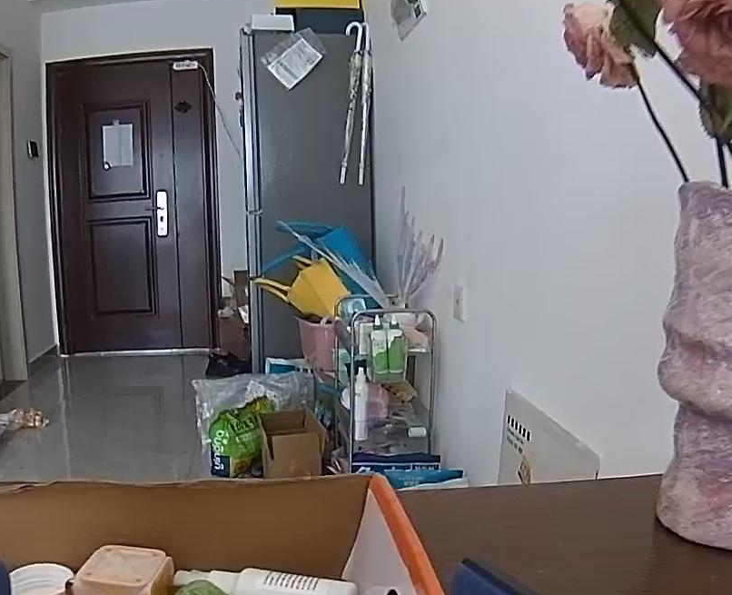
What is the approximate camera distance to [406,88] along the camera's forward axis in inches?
90.73

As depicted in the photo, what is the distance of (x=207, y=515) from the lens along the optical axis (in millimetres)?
343

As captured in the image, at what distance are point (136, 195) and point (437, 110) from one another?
9.929 feet

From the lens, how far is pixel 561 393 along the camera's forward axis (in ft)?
3.93

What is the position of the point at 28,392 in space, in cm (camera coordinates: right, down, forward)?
(-190.0, 51.0, 346.6)

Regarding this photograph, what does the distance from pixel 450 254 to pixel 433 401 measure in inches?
17.55

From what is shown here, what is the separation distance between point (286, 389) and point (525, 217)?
58.38 inches

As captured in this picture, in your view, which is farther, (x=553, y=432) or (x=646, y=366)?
(x=553, y=432)

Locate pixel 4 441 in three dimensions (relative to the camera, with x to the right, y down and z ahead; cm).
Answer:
(-160.6, 62.2, 267.0)

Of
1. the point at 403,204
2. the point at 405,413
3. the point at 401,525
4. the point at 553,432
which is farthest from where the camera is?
the point at 403,204

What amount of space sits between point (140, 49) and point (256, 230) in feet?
7.26

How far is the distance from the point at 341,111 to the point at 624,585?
2.73m

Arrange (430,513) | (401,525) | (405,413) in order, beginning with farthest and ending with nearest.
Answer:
(405,413) > (430,513) > (401,525)

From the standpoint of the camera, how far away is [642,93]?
0.45 m

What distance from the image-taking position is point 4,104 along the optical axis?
3494mm

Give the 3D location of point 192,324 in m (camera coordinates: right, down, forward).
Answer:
(-1.194, 0.180, 4.562)

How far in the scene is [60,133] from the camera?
13.973 feet

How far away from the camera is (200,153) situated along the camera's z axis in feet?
14.62

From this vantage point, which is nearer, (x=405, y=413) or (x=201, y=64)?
(x=405, y=413)

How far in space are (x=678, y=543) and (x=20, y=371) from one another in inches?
151.75

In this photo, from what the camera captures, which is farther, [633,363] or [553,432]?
[553,432]

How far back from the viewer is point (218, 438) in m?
2.38

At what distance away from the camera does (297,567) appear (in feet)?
1.16
